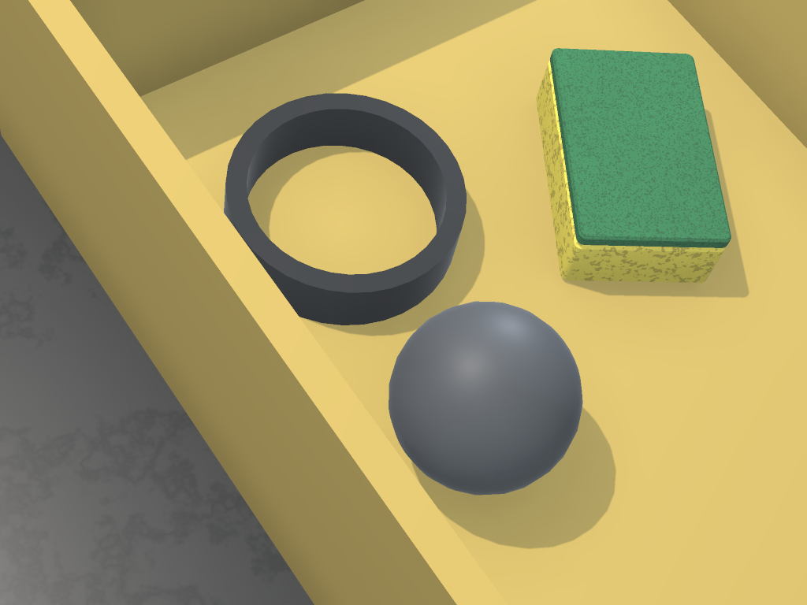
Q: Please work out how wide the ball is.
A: 6.5 cm.
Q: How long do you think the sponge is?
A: 9.7 cm.
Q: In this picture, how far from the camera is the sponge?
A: 56.1 cm.
